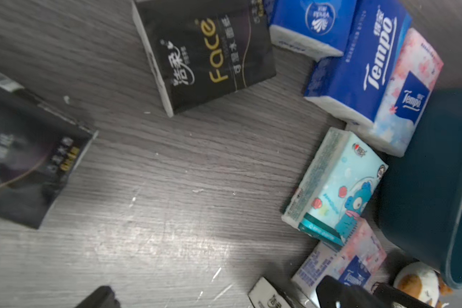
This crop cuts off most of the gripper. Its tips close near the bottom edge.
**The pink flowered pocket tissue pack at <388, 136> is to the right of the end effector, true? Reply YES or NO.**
YES

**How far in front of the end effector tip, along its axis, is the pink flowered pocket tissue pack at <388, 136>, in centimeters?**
10

